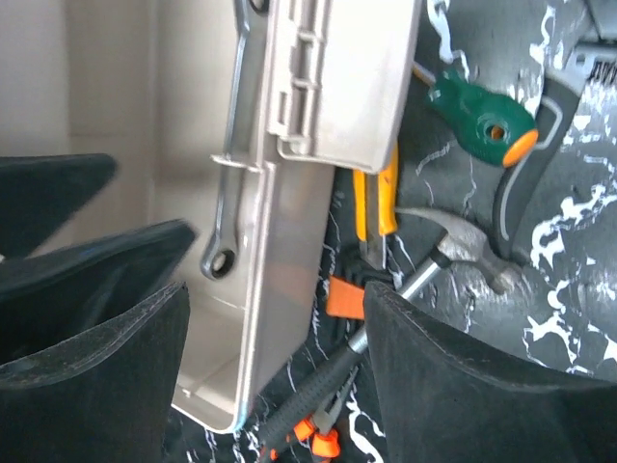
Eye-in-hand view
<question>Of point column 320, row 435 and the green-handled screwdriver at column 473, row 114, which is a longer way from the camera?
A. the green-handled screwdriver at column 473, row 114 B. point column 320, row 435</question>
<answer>B.</answer>
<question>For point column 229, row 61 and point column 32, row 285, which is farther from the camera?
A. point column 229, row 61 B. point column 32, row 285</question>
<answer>A.</answer>
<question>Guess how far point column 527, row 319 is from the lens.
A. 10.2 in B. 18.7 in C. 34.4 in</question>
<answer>A.</answer>
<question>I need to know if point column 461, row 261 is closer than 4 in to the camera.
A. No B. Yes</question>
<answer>A.</answer>
